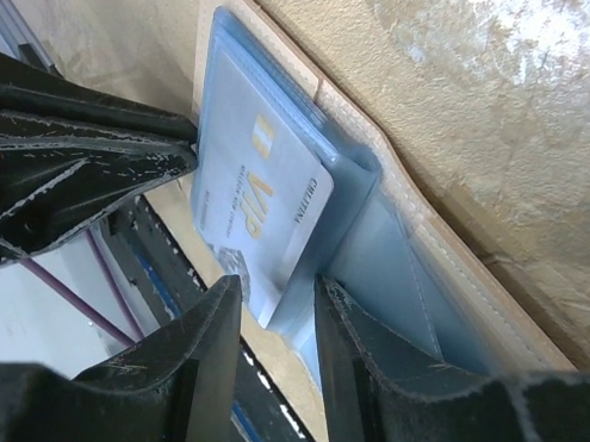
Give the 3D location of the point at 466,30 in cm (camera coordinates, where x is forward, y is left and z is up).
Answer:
(8.5, -3.1, 3.4)

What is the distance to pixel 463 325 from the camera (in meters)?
0.10

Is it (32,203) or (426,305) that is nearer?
(426,305)

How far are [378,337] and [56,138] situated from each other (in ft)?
0.39

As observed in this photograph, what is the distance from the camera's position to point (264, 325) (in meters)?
0.17

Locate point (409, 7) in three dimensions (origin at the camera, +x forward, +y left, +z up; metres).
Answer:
(0.092, -0.022, 0.042)

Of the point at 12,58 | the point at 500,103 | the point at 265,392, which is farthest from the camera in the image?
the point at 265,392

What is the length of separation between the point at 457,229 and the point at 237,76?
6.9cm

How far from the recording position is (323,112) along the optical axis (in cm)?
11.5

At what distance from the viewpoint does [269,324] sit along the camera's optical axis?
0.542ft

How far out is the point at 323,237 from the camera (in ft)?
0.41

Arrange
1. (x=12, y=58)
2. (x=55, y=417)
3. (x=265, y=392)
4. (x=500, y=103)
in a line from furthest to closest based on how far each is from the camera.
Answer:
(x=265, y=392) → (x=12, y=58) → (x=500, y=103) → (x=55, y=417)

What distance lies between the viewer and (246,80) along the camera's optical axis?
0.12m

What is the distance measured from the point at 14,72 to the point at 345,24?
0.11 metres

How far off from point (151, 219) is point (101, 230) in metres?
0.15

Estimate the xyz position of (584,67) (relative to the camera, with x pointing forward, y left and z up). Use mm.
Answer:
(72, -44, 23)

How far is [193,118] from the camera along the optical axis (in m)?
0.19

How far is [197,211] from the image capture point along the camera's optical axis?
0.619 feet

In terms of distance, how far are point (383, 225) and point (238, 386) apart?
18.1 cm

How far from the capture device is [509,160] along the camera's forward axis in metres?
0.09

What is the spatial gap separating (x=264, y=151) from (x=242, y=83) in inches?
0.74

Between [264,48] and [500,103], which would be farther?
[264,48]
